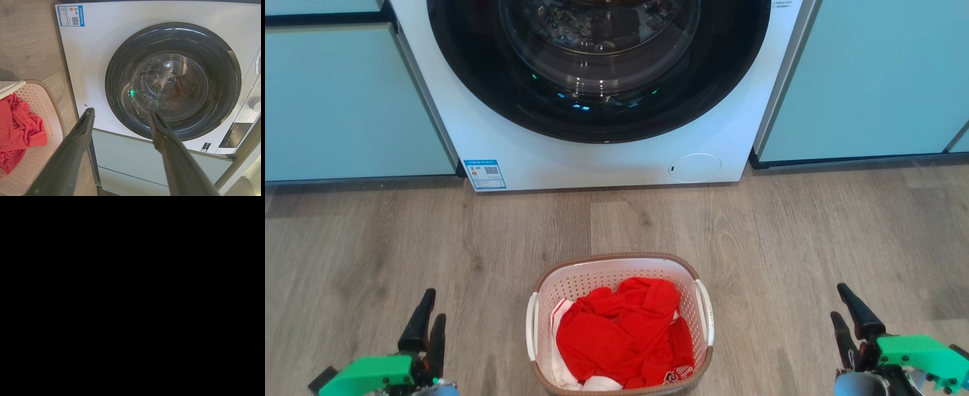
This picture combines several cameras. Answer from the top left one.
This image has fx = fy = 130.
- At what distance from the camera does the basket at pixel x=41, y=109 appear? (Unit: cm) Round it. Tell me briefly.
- Approximately 41cm.
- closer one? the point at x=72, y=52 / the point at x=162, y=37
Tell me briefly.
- Closer: the point at x=162, y=37
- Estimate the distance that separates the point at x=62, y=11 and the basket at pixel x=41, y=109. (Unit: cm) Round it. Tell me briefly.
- ~37cm
